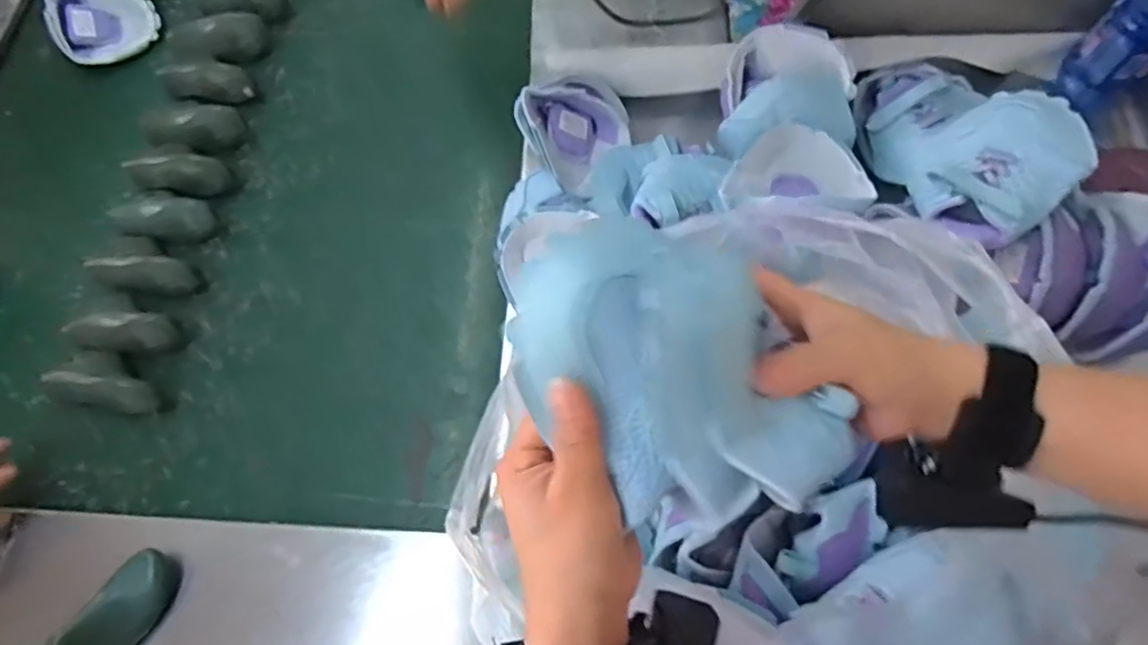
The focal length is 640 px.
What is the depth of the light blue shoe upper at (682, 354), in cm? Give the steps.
Edges: (576, 229), (800, 511)
Real span: about 16.4 cm
Span in the image = sqrt((800 - 576)^2 + (511 - 229)^2) = 360 px
Distance = focal length * real span / span in the image = 640 * 16.4 / 360 = 29.2 cm
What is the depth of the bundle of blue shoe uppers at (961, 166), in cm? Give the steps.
Edges: (854, 110), (1097, 168)
Real span: about 23.0 cm
Span in the image = sqrt((1097 - 854)^2 + (168 - 110)^2) = 250 px
Distance = focal length * real span / span in the image = 640 * 23.0 / 250 = 58.9 cm
